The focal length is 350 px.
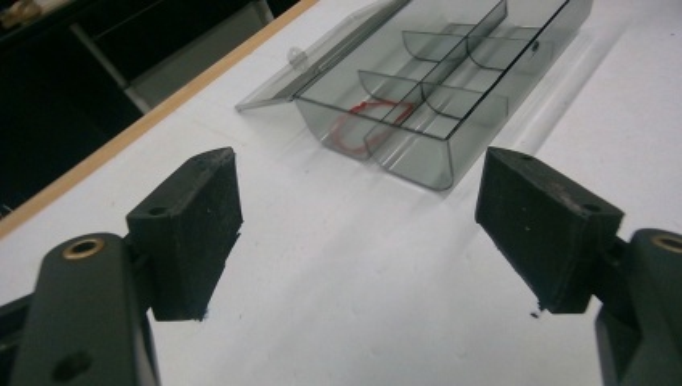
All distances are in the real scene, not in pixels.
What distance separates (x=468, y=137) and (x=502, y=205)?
93 millimetres

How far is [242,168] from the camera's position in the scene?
0.926 feet

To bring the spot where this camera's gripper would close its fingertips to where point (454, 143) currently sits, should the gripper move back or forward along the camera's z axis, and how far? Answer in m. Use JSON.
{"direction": "forward", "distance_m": 0.065}

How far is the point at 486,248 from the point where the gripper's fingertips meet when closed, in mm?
97

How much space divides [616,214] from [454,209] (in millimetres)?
121

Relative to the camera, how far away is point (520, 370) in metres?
0.13

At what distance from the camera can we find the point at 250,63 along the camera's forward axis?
41.9cm

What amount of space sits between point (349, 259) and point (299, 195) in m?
0.07

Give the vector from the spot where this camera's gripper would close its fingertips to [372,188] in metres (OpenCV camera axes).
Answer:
(0.015, 0.002, 0.114)

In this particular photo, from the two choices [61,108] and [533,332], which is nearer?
[533,332]

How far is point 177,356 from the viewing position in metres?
0.19

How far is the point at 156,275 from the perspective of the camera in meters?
0.07

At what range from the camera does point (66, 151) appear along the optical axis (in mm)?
1438

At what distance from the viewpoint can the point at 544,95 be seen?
0.23m

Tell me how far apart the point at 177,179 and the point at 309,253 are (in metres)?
0.12

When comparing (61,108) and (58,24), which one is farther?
(61,108)

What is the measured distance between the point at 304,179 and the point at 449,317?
0.14 metres

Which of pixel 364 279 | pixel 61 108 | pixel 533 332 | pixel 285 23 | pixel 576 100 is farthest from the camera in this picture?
pixel 61 108

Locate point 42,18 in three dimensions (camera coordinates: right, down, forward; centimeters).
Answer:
(-73.1, -42.8, 84.9)

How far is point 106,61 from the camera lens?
137.3 cm

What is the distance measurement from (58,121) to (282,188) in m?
1.56

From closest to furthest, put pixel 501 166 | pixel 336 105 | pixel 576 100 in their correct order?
1. pixel 501 166
2. pixel 576 100
3. pixel 336 105

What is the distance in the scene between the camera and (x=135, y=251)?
73 millimetres

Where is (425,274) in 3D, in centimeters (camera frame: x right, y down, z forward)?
(4.1, 4.0, 17.3)

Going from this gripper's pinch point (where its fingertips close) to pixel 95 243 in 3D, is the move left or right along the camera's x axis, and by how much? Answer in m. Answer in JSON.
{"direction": "left", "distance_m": 0.054}

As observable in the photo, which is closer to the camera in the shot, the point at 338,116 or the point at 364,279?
the point at 364,279

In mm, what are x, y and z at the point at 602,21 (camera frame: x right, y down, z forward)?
(195, -129, 259)
